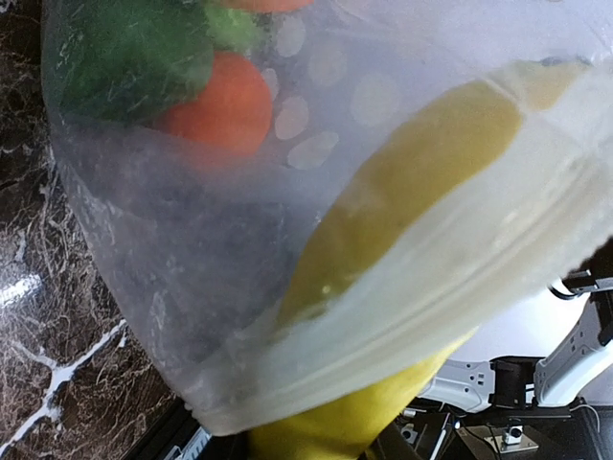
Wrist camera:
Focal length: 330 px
**Give me the depth of the point at [486, 417].**
0.329 m.

**What is the distance between the point at [82, 261] and the point at [66, 301], measured point to point?**
0.026 m.

**In terms of distance to the camera, which is greater: the point at [33, 101] or the point at [82, 261]?**
The point at [82, 261].

